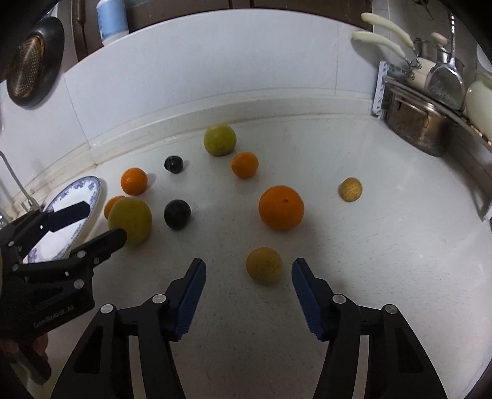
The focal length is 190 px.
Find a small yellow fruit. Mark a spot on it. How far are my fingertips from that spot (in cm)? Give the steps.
Where the fingertips would meet: pixel (249, 263), depth ~ 12.9 cm
Small yellow fruit: pixel (264, 265), depth ~ 13.2 cm
Ahead = object depth - fingertip depth = 13.2 - 12.9 = 0.3 cm
Right of the fingertips ~ 1.1 cm
Down from the fingertips ~ 0.3 cm
Total distance = sqrt(ahead**2 + right**2 + down**2) = sqrt(0.3**2 + 1.1**2 + 0.3**2) = 1.2 cm
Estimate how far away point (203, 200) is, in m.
0.212
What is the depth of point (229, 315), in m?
0.127
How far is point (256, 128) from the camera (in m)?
0.328
